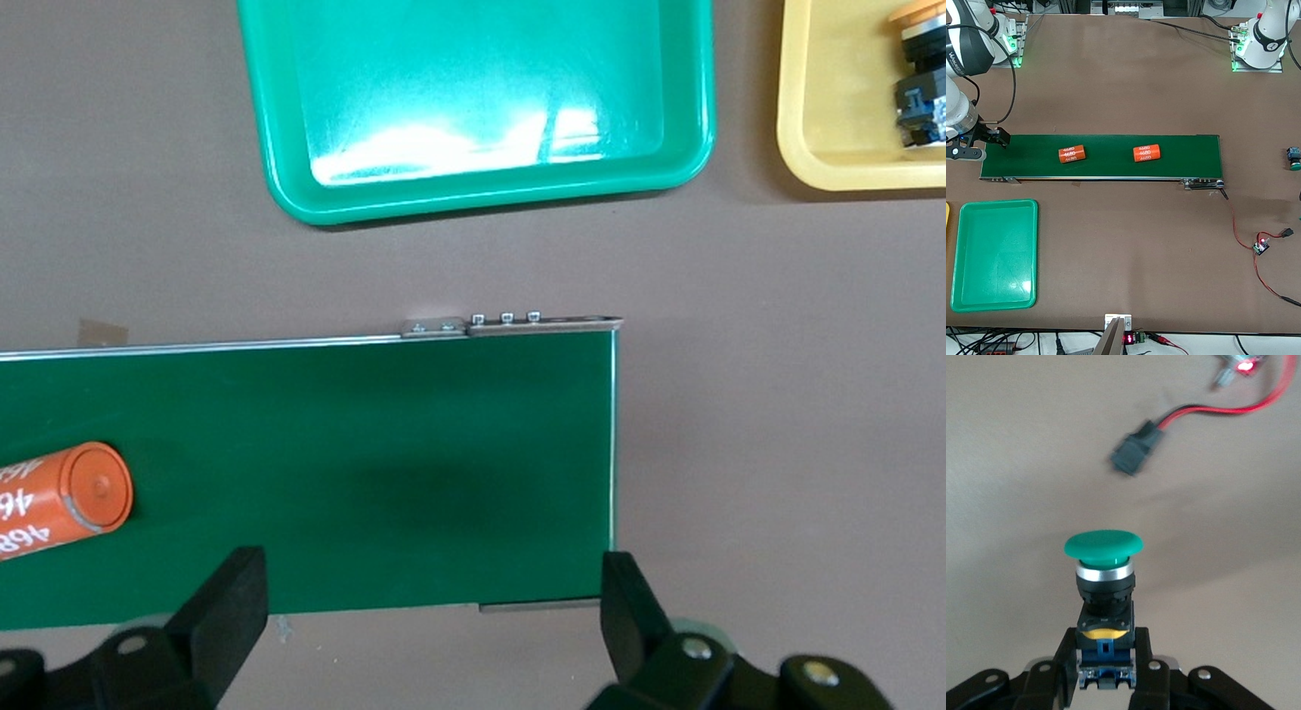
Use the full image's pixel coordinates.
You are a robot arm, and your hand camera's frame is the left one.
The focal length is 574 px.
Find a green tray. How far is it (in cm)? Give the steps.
Position in the image: (488, 89)
Edges: (256, 113), (716, 113)
Size in pixels = 716 − 256 = 460 px
Actual size ≈ 25.4 cm
Distance = focal length × actual size / size in pixels = 574 × 25.4 / 460 = 31.7 cm
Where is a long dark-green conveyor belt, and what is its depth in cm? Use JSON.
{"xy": [371, 461], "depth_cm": 29.9}
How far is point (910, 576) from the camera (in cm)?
40.1
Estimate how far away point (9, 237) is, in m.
0.340
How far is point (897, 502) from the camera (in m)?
0.390
